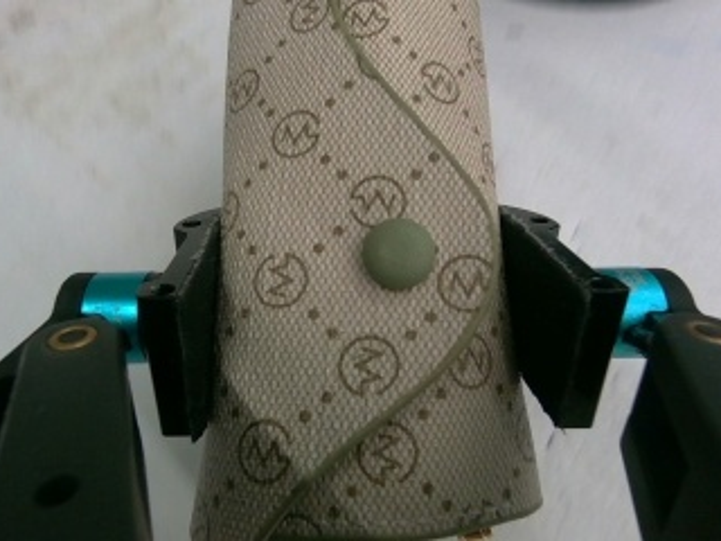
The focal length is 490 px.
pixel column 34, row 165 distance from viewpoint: 5.4 in
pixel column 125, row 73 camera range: 6.0 in
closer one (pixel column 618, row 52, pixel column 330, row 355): pixel column 330, row 355
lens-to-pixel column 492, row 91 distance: 6.3 in
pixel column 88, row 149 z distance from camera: 5.5 in
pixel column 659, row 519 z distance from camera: 2.6 in
